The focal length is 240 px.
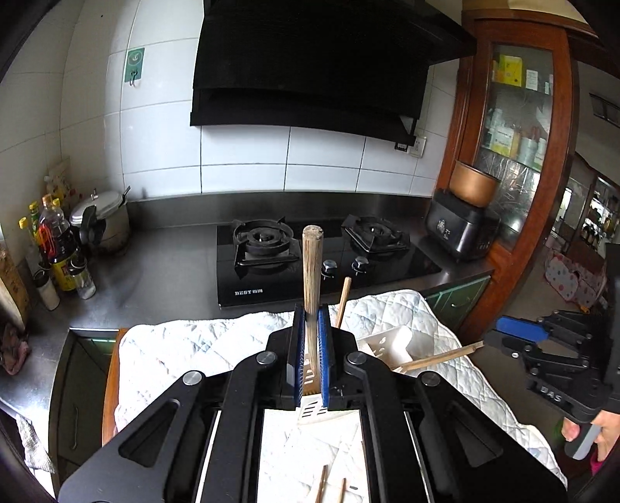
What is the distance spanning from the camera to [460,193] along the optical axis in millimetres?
819

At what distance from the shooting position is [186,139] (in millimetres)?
701

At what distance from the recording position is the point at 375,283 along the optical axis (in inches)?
27.13

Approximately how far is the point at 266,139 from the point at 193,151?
0.275 m

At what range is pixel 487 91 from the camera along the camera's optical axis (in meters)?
0.745

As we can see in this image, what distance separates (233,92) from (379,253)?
0.755 meters

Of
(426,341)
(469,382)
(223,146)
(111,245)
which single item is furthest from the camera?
(223,146)

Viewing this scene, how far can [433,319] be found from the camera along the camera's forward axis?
54.1cm

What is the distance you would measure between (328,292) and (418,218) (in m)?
0.846

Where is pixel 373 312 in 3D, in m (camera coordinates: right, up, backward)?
(0.147, -0.148, -0.549)

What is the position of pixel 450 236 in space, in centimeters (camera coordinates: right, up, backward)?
(56.2, 5.8, -86.1)

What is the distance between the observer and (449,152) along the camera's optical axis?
1.057 m

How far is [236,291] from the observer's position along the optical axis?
0.583 m

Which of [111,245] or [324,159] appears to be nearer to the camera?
[111,245]

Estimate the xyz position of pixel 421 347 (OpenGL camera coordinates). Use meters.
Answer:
(0.242, -0.217, -0.462)

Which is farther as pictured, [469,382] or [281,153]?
[281,153]

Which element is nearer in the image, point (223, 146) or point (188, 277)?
point (188, 277)

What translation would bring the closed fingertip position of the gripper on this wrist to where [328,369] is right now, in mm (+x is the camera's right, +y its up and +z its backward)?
(6, -5, 57)

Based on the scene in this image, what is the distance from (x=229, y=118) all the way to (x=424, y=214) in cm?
109.7

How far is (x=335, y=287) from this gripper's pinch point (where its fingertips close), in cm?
53.2

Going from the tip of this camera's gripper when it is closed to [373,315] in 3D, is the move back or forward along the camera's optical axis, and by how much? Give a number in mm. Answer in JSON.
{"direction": "forward", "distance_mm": 411}

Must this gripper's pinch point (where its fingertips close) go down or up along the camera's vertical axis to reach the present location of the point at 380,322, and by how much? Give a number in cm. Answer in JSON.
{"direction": "down", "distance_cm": 13.4}

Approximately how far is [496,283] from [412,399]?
118.1 cm

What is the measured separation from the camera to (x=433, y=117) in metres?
0.954

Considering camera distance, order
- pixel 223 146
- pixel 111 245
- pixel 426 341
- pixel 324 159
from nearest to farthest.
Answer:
pixel 426 341, pixel 111 245, pixel 223 146, pixel 324 159

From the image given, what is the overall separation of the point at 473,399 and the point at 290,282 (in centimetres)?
54.8

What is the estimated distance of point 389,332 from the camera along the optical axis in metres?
0.330
